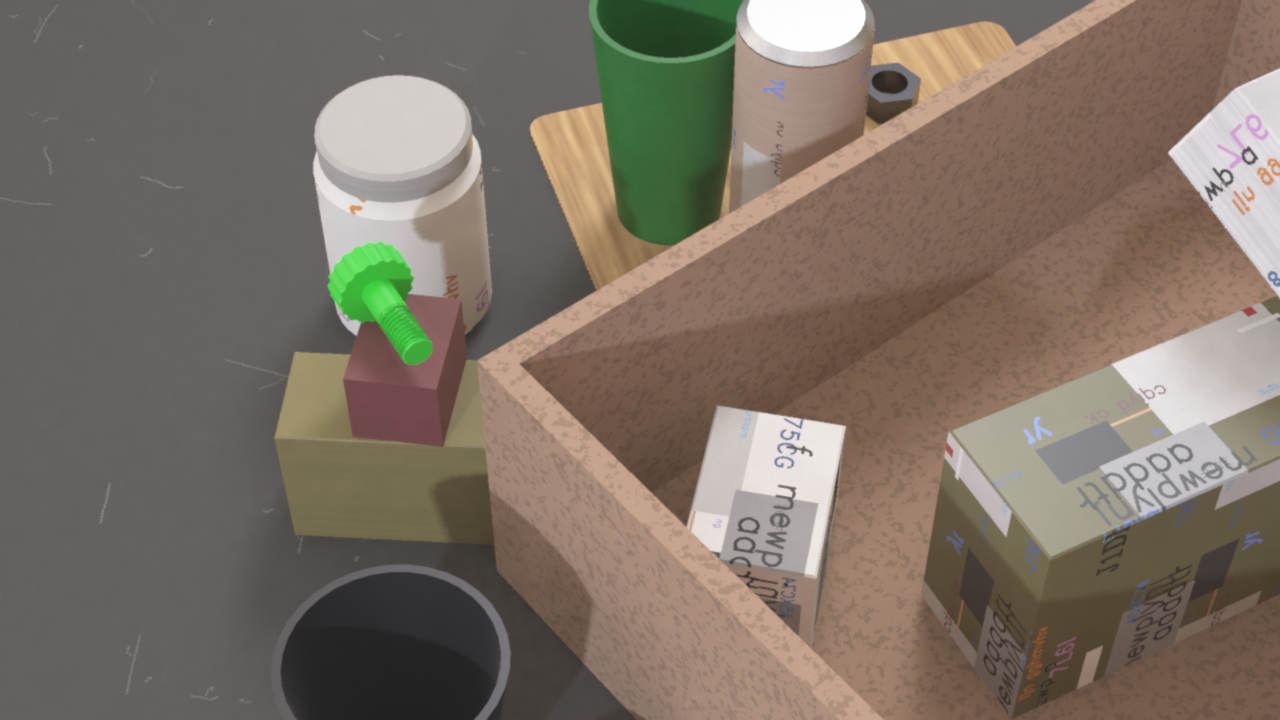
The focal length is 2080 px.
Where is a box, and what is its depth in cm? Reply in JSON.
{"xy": [771, 507], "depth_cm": 72.5}
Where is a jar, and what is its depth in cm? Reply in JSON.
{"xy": [406, 186], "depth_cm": 78.9}
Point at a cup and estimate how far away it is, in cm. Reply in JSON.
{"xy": [666, 110], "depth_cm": 83.3}
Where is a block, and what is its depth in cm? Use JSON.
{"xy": [404, 388], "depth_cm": 73.0}
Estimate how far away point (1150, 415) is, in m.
0.71
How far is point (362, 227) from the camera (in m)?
0.80
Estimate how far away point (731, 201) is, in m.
0.86
